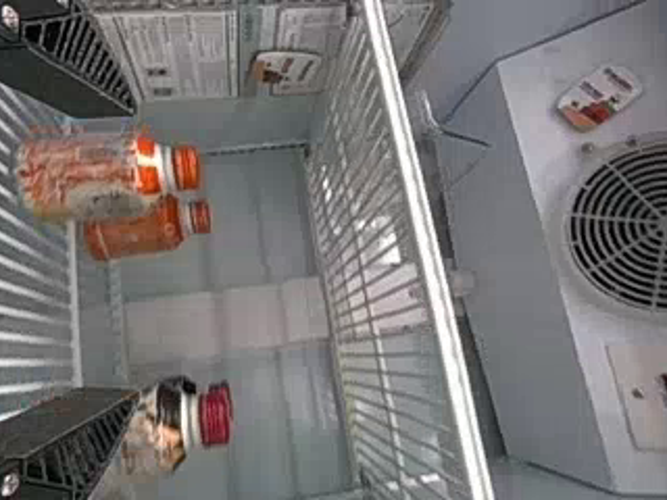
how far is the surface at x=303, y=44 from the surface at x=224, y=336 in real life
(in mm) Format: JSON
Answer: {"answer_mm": 366}
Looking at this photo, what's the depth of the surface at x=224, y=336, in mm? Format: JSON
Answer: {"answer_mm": 587}
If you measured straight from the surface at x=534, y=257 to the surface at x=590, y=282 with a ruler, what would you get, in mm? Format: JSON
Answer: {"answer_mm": 64}
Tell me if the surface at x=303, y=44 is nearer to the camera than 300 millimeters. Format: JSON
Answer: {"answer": false}
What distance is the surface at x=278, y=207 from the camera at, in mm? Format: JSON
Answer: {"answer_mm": 660}
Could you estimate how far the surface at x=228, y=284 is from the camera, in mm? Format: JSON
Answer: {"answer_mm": 624}
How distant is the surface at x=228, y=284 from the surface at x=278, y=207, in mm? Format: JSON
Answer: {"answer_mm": 134}
